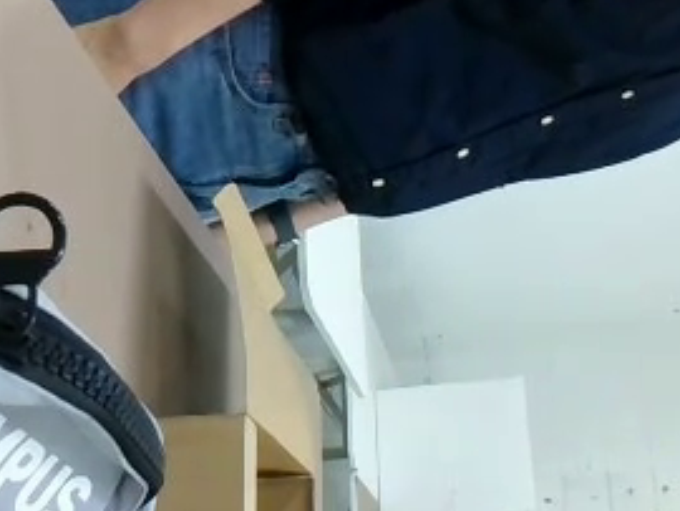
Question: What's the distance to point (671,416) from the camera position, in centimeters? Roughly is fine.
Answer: 346 centimeters

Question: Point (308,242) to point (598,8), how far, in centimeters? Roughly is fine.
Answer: 72 centimeters

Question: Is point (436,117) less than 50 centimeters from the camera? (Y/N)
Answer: N

